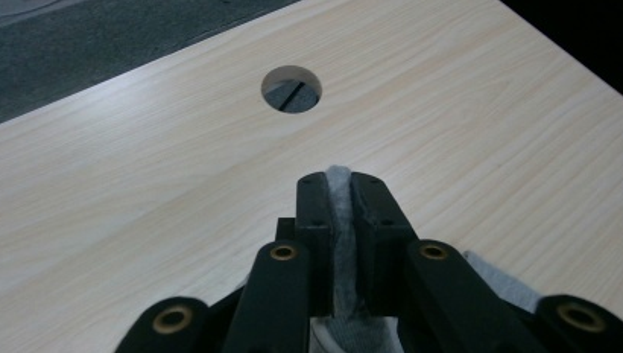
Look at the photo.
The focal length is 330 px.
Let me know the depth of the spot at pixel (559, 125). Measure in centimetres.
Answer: 28.5
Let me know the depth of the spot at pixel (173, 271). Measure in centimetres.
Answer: 20.6
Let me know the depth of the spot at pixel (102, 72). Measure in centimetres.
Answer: 106.8
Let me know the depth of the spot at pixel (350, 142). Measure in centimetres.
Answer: 25.8
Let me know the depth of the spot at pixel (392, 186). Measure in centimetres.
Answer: 24.5
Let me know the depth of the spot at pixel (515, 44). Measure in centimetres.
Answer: 32.5
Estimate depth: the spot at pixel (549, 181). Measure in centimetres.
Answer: 25.9
